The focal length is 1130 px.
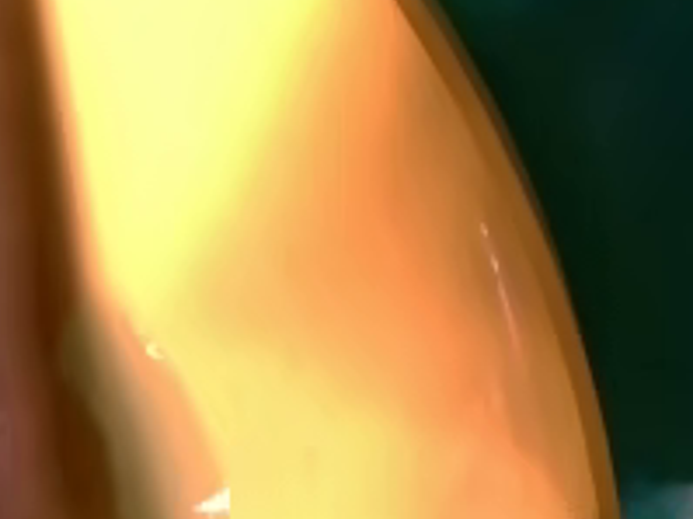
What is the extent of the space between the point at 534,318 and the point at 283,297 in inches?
1.02

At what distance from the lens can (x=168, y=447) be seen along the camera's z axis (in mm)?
129

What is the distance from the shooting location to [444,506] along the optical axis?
0.117m

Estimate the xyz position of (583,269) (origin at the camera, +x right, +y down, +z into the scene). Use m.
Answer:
(0.022, 0.001, 0.102)

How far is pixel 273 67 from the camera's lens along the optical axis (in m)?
0.110

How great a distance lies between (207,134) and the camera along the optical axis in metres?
0.115

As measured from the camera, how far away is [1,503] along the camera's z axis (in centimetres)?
12.8

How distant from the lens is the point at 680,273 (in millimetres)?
98

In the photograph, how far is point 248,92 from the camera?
0.111 m

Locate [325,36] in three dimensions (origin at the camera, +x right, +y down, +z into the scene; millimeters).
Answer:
(-1, -21, 106)

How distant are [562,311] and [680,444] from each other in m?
0.017

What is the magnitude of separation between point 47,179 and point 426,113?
0.137ft

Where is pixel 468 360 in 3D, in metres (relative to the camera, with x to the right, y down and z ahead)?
(0.012, 0.010, 0.110)

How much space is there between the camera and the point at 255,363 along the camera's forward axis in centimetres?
12.1

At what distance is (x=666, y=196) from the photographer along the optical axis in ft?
0.316

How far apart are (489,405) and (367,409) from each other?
13mm
